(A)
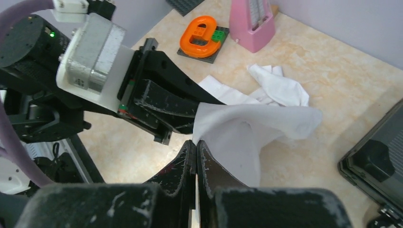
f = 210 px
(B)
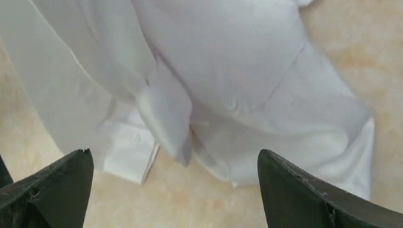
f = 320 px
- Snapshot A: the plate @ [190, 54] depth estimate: 61.9cm
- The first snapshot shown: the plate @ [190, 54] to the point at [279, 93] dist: 28.5cm
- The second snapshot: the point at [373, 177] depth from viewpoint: 35.9cm
